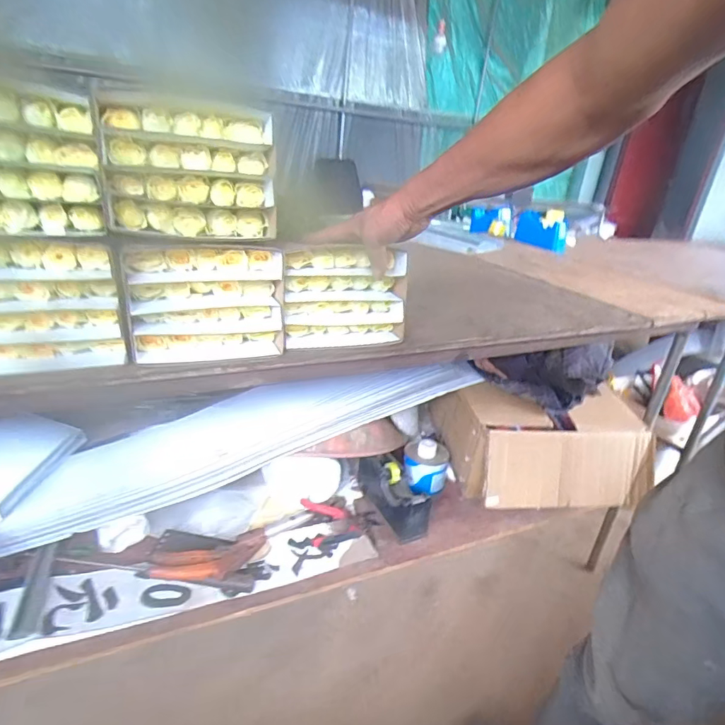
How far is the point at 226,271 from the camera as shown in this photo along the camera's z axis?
22.98 inches

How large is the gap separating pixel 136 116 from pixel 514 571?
1264 mm

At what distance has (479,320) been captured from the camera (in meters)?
0.815

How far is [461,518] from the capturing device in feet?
3.135

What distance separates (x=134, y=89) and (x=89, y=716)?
2.622 m

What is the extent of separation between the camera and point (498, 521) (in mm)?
946

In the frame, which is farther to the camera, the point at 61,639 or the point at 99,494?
the point at 99,494

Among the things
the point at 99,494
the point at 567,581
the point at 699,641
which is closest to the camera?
the point at 699,641

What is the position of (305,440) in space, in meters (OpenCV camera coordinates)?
(-0.108, 0.148, 0.889)

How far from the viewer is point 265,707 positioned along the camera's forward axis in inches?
35.57

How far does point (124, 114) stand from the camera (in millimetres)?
486

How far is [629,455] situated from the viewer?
36.43 inches

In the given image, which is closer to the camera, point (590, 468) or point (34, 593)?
point (34, 593)

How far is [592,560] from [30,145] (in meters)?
1.444

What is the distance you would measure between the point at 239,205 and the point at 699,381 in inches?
65.01

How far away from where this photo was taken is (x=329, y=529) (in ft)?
2.912

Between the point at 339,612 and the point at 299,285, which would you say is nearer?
the point at 299,285

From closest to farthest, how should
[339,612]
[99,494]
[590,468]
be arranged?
[99,494] → [590,468] → [339,612]

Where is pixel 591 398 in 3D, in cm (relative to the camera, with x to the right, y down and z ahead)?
(48.4, 7.7, 99.4)

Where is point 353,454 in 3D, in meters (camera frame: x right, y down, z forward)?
(-0.017, 0.178, 0.908)

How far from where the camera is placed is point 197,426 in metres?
0.862

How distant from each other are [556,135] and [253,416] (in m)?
0.682

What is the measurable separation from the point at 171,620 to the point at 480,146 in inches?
29.78
